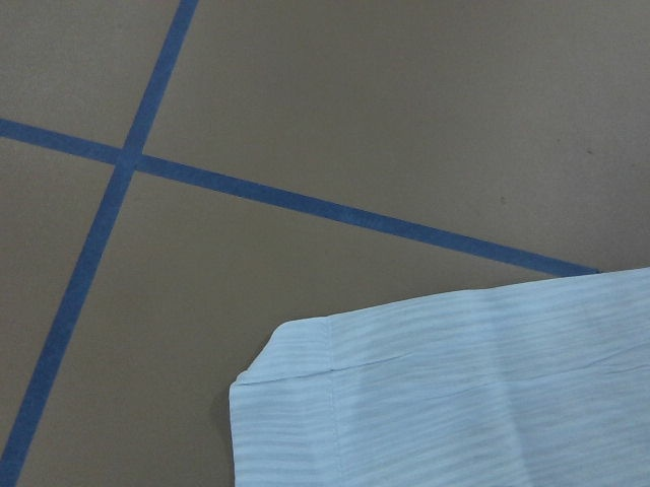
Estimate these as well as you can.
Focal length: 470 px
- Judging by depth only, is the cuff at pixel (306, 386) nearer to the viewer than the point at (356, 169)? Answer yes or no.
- Yes.
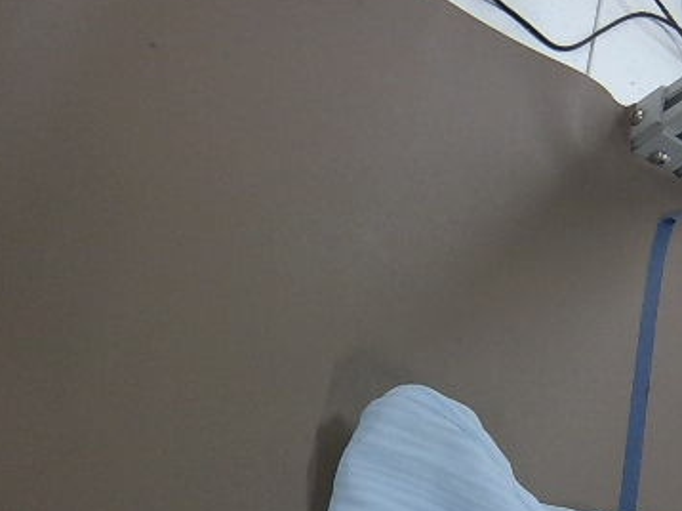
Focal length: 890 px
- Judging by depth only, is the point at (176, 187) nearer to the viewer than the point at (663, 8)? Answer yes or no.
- Yes.
